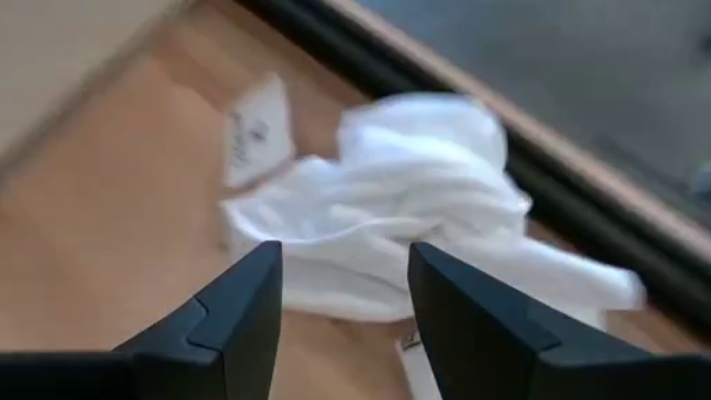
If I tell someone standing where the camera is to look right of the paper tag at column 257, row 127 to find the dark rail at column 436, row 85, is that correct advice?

yes

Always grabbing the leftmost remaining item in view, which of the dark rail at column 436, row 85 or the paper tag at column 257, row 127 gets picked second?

the dark rail

